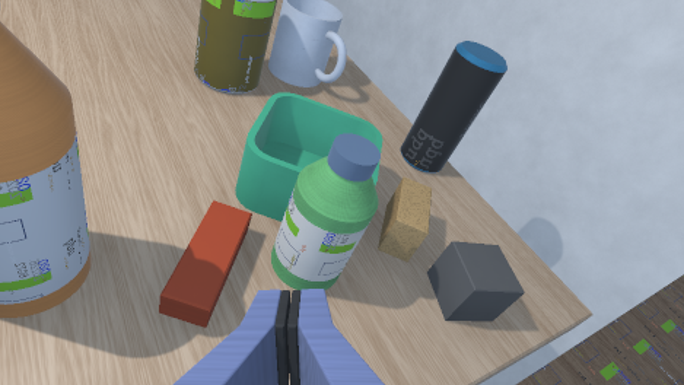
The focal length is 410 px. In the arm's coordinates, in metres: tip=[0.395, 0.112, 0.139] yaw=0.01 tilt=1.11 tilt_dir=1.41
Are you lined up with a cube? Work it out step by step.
Cube: pixel (473, 282)
Where the gripper would land, going straight down: below the image
Offset right in the image ≈ 0.155 m
Offset up in the image ≈ 0.109 m
Image right, in the arm's axes = (cos(yaw), sin(yaw)) = (cos(0.01), sin(0.01)) = (1.000, 0.010)
Image up, in the arm's axes = (-sin(yaw), cos(yaw)) = (-0.010, 1.000)
Move = offset right × image right + offset up × image up = 0.155 × (1.000, 0.010) + 0.109 × (-0.010, 1.000) = (0.154, 0.111) m
New position = tip + move = (0.395, 0.112) + (0.154, 0.111) = (0.549, 0.223) m
Distance to move = √(0.154² + 0.111²) = 0.190 m
Lined up (within 0.02 m)? 0.190 ≥ 0.02, so no
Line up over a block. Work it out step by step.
Block: pixel (204, 266)
Where the gripper would land, going straight down: below the image
Offset right in the image ≈ -0.031 m
Offset up in the image ≈ 0.100 m
Image right, in the arm's axes = (cos(yaw), sin(yaw)) = (cos(0.01), sin(0.01)) = (1.000, 0.010)
Image up, in the arm's axes = (-sin(yaw), cos(yaw)) = (-0.010, 1.000)
Move = offset right × image right + offset up × image up = -0.031 × (1.000, 0.010) + 0.100 × (-0.010, 1.000) = (-0.032, 0.100) m
New position = tip + move = (0.395, 0.112) + (-0.032, 0.100) = (0.363, 0.212) m
Distance to move = √((-0.032)² + 0.100²) = 0.105 m
Lined up already (within 0.02 m)? 0.105 ≥ 0.02, so no
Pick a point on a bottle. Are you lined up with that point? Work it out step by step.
Bottle: pixel (327, 215)
Where the gripper would land, going straight down: below the image
Offset right in the image ≈ 0.034 m
Offset up in the image ≈ 0.111 m
Image right, in the arm's axes = (cos(yaw), sin(yaw)) = (cos(0.01), sin(0.01)) = (1.000, 0.010)
Image up, in the arm's axes = (-sin(yaw), cos(yaw)) = (-0.010, 1.000)
Move = offset right × image right + offset up × image up = 0.034 × (1.000, 0.010) + 0.111 × (-0.010, 1.000) = (0.033, 0.111) m
New position = tip + move = (0.395, 0.112) + (0.033, 0.111) = (0.428, 0.223) m
Distance to move = √(0.033² + 0.111²) = 0.116 m
Lined up (within 0.02 m)? 0.116 ≥ 0.02, so no
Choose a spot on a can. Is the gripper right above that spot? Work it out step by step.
Can: pixel (452, 105)
Where the gripper would land, going straight down: below the image
Offset right in the image ≈ 0.165 m
Offset up in the image ≈ 0.289 m
Image right, in the arm's axes = (cos(yaw), sin(yaw)) = (cos(0.01), sin(0.01)) = (1.000, 0.010)
Image up, in the arm's axes = (-sin(yaw), cos(yaw)) = (-0.010, 1.000)
Move = offset right × image right + offset up × image up = 0.165 × (1.000, 0.010) + 0.289 × (-0.010, 1.000) = (0.162, 0.291) m
New position = tip + move = (0.395, 0.112) + (0.162, 0.291) = (0.557, 0.403) m
Distance to move = √(0.162² + 0.291²) = 0.333 m
Lined up (within 0.02 m)? 0.333 ≥ 0.02, so no
